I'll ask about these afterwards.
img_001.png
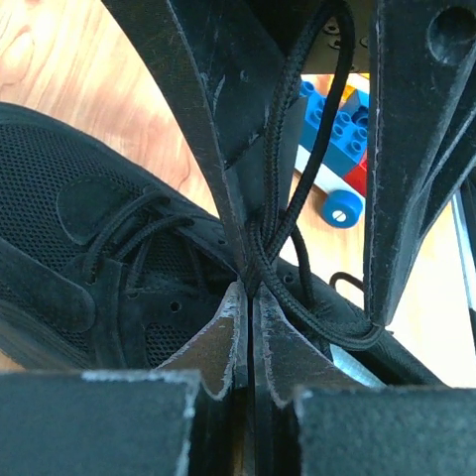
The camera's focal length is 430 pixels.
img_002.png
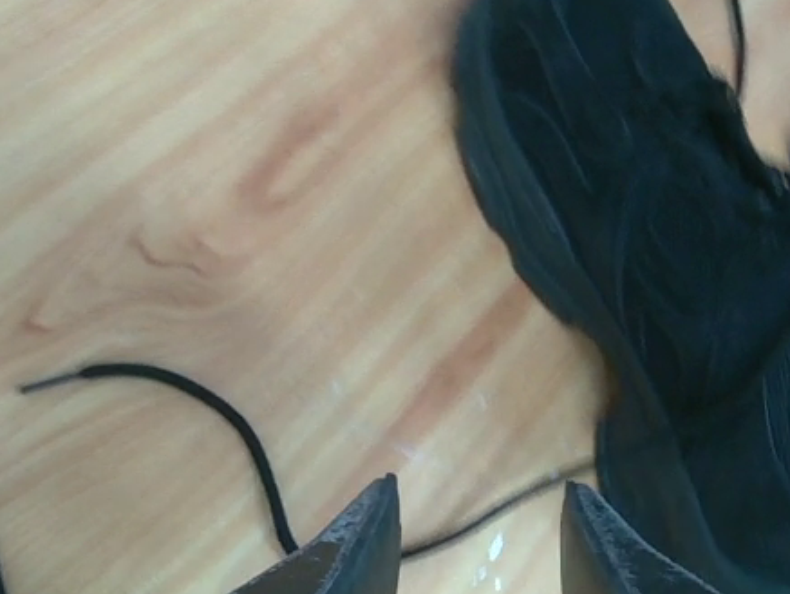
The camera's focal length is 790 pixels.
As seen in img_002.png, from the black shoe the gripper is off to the left.
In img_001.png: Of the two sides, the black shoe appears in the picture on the left.
